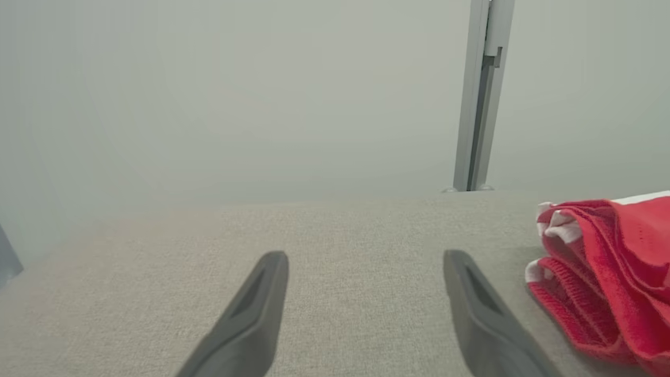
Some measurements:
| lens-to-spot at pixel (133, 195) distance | 80.3 cm |
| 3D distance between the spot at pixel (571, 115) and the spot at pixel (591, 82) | 6.6 cm |
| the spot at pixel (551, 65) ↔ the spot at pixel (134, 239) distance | 71.0 cm |
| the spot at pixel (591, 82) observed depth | 69.4 cm |
